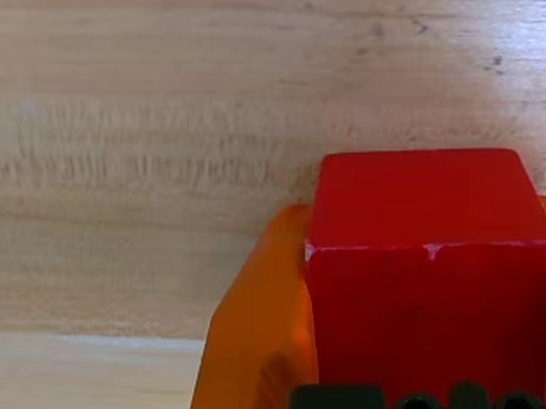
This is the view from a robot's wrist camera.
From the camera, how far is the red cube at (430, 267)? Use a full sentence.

From the lens, the red cube at (430, 267) is about 10.4 cm away.

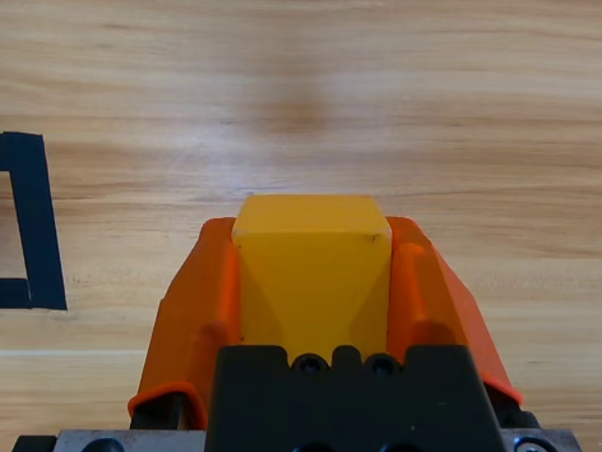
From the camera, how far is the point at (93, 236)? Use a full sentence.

From the lens, the point at (93, 236) is about 27.1 cm away.

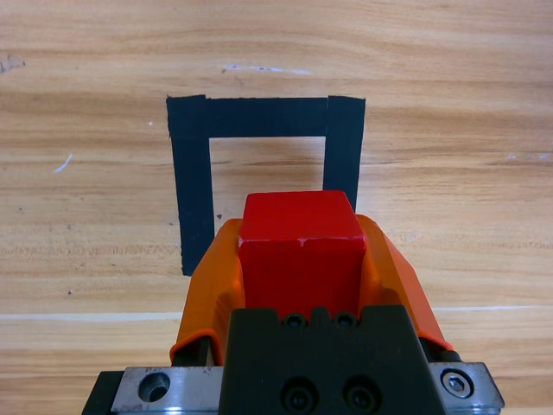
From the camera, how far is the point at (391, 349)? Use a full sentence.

From the lens, the point at (391, 349) is about 7.0 cm away.

